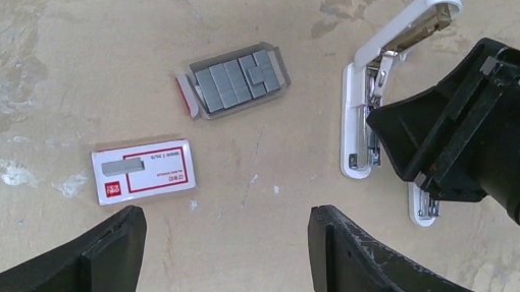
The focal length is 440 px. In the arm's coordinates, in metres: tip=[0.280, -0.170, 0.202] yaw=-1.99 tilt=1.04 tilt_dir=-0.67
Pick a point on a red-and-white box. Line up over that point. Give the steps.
Red-and-white box: pixel (148, 170)
Where the gripper would land: (142, 213)
Error right in the picture: about 0.000 m
Error up in the picture: about 0.030 m
Picture right, in the arm's axes = (cos(yaw), sin(yaw)) = (cos(-1.99), sin(-1.99)) = (-0.407, -0.913)
Picture up, in the arm's axes = (-sin(yaw), cos(yaw)) = (0.913, -0.407)
Move = error right * picture right + error up * picture up = 0.000 * (-0.407, -0.913) + 0.030 * (0.913, -0.407) = (0.027, -0.012) m
New position = tip + move = (0.280, -0.170) + (0.027, -0.012) = (0.307, -0.182) m
Distance to move = sqrt(0.027^2 + (-0.012)^2) = 0.030 m
Already lined up (within 0.02 m)? 0.030 >= 0.02, so no
